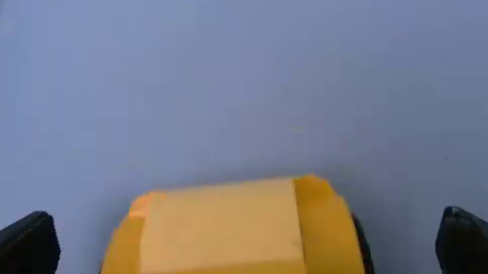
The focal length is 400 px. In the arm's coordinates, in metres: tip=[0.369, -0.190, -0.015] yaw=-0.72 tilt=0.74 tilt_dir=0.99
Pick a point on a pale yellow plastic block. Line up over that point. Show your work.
Pale yellow plastic block: at (218, 226)
Going straight down, the gripper lands at: (246, 232)
Offset right in the picture ≈ -0.005 m
Offset up in the picture ≈ 0.002 m
Picture right, in the arm's axes = (cos(yaw), sin(yaw)) = (cos(-0.72), sin(-0.72)) = (0.752, -0.659)
Picture up, in the arm's axes = (-sin(yaw), cos(yaw)) = (0.659, 0.752)
Move = offset right × picture right + offset up × picture up = -0.005 × (0.752, -0.659) + 0.002 × (0.659, 0.752) = (-0.002, 0.005) m
New position = tip + move = (0.369, -0.190) + (-0.002, 0.005) = (0.367, -0.185) m
Length of the move = √((-0.002)² + 0.005²) = 0.005 m
Lined up before moving (within 0.02 m)? 0.005 < 0.02, so yes
